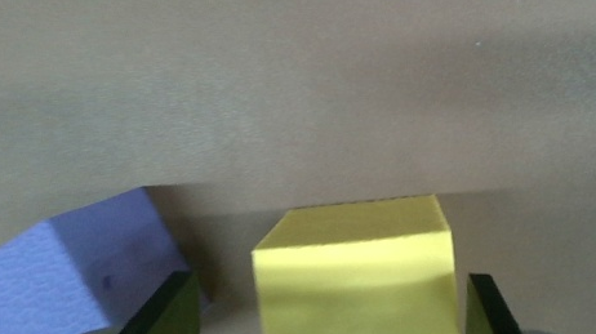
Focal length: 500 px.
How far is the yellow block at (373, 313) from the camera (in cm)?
14.9
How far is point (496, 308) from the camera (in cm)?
13.1
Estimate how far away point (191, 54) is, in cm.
21.1
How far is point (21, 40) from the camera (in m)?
0.215
